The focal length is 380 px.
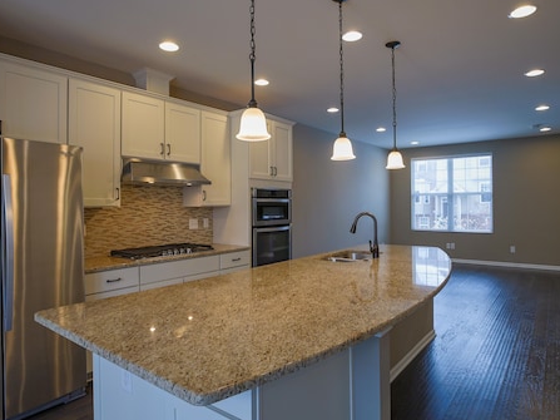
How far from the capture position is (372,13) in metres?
2.53

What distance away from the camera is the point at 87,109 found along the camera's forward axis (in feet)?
9.92

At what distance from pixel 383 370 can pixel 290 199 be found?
128 inches

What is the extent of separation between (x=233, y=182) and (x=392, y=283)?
8.43 ft

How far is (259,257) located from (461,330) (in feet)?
7.33

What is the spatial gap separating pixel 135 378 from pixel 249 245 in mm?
2534

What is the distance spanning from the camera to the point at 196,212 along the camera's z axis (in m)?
4.26

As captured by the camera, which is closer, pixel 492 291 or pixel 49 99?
pixel 49 99

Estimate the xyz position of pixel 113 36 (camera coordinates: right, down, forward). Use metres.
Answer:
(-1.23, -1.28, 2.84)

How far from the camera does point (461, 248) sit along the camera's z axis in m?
8.10

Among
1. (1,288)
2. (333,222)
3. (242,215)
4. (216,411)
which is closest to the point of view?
(216,411)

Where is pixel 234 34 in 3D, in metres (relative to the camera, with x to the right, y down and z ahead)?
(-0.33, -1.30, 2.83)

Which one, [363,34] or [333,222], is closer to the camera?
[363,34]

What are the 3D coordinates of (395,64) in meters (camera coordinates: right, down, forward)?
(1.05, -1.32, 3.45)

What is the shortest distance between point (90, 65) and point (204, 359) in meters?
3.18

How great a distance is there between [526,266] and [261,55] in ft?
22.8

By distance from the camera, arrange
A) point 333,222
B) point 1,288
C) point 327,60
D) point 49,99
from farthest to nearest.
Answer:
point 333,222
point 327,60
point 49,99
point 1,288

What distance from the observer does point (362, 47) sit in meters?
3.06

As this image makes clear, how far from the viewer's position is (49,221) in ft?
8.28

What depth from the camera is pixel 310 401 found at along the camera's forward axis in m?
1.36

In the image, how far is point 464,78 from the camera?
3.82m

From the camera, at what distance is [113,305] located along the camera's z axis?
1.70 meters

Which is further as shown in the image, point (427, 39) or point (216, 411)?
point (427, 39)
